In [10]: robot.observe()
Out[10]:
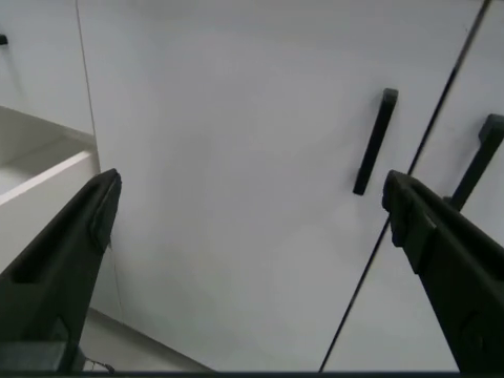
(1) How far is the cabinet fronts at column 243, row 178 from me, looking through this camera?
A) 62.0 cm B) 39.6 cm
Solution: B)
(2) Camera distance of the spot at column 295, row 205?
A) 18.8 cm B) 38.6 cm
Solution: B)
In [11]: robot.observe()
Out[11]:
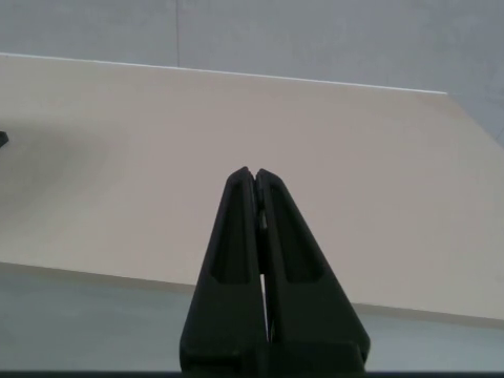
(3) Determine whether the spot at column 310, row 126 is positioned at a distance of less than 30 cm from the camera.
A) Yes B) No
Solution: B)
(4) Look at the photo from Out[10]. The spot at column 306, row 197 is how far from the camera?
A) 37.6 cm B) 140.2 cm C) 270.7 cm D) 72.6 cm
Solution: A)
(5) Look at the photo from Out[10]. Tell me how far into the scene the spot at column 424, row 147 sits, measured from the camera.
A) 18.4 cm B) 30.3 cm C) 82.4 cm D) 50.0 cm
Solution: B)
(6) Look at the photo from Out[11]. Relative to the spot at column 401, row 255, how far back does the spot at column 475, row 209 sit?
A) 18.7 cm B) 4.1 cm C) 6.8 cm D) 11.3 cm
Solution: C)
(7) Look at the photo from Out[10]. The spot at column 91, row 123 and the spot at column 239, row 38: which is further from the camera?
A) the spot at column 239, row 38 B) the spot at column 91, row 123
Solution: B)
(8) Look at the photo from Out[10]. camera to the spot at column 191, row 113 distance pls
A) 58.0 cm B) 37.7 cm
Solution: B)
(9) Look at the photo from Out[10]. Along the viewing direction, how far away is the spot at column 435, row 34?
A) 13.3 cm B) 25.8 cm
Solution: B)
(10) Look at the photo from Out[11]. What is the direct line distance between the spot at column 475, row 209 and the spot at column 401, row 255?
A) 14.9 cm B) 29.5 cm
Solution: A)
